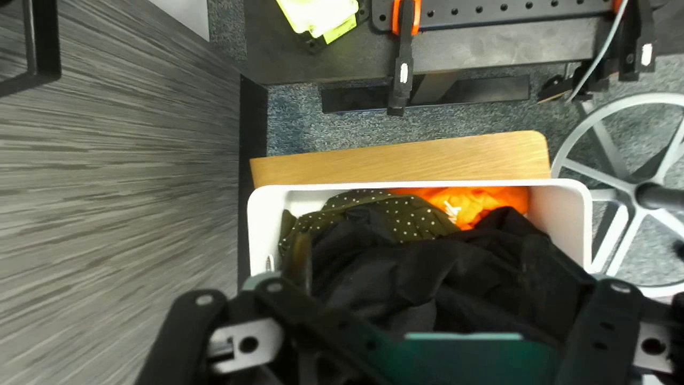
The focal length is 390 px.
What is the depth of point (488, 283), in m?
0.497
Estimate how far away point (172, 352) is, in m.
0.087
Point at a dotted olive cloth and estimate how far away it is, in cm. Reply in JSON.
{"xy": [419, 222], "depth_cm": 53.1}
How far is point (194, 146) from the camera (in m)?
0.794
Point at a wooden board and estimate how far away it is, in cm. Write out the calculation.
Location: (506, 155)
Edge pixels: (251, 165), (547, 154)
Apparent size = sqrt((547 - 251)**2 + (165 - 154)**2) = 296 px
Actual size ~ 45.0 cm
Depth = focal length * actual size / apparent size = 390 * 45.0 / 296 = 59.3 cm
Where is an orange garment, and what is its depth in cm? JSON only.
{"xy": [466, 202], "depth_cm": 53.7}
